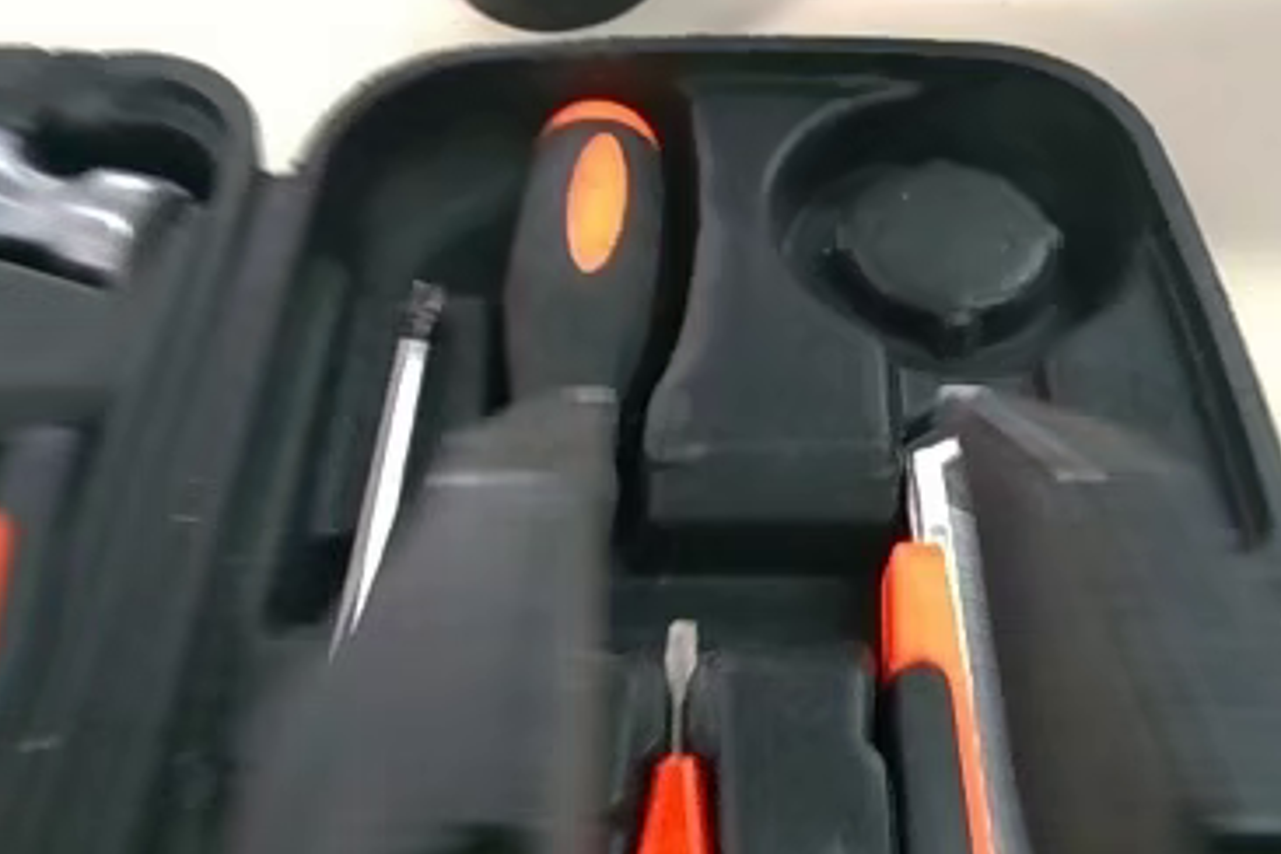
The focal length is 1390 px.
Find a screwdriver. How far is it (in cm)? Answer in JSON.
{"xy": [589, 218], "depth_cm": 21.7}
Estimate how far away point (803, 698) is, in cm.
16.6
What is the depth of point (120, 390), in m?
0.198
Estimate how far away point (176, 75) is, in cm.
24.4
